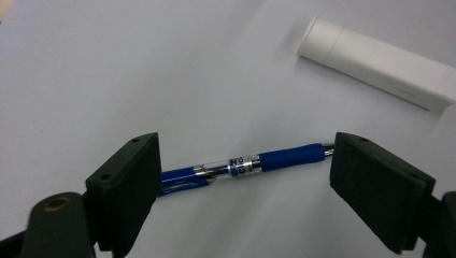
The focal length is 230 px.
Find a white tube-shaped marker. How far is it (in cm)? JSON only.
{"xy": [409, 75], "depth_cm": 12.7}
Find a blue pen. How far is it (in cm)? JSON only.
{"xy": [191, 177], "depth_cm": 15.0}
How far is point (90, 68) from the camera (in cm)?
19.1
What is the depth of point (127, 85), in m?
0.181
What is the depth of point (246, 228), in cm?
14.6
